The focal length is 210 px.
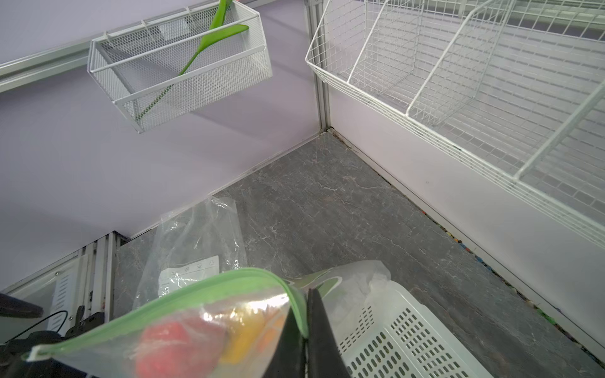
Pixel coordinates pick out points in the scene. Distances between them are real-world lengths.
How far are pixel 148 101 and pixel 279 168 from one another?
1.220 feet

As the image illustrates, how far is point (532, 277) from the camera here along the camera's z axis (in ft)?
1.217

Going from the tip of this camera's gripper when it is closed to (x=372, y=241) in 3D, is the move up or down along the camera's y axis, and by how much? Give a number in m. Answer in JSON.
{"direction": "down", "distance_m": 0.070}

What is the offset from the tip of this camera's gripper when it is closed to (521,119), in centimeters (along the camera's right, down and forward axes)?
(29.6, -13.2, 19.4)

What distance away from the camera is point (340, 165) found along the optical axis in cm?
63.3

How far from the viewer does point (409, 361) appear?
33.8cm

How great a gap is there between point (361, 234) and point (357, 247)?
3.3 centimetres

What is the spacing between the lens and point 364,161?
0.632 meters

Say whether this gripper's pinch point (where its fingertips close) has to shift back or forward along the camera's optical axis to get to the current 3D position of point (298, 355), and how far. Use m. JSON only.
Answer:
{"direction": "back", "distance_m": 0.035}

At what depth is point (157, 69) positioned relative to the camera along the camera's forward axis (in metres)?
0.432

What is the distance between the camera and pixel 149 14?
0.404m

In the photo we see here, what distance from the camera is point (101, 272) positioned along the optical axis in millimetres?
534

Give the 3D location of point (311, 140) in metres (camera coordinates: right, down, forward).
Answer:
(0.026, -0.137, 0.716)

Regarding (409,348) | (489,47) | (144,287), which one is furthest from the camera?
(144,287)

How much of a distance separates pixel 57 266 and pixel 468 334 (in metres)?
0.960

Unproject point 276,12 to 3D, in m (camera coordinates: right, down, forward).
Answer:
(-0.067, -0.386, 0.513)

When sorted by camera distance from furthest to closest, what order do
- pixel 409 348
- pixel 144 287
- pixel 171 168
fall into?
pixel 171 168 → pixel 144 287 → pixel 409 348

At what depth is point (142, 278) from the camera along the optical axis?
506 mm

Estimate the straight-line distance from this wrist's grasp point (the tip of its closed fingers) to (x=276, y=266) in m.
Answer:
0.405

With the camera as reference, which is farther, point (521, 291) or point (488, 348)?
point (521, 291)

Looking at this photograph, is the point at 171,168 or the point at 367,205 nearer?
the point at 367,205

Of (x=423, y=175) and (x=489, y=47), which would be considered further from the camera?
(x=423, y=175)

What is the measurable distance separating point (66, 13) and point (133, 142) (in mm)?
235

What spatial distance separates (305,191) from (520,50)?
0.459 meters

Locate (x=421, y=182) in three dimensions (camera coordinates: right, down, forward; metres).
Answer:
(0.281, -0.002, 0.505)

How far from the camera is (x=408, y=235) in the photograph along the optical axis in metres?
0.473

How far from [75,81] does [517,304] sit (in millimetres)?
899
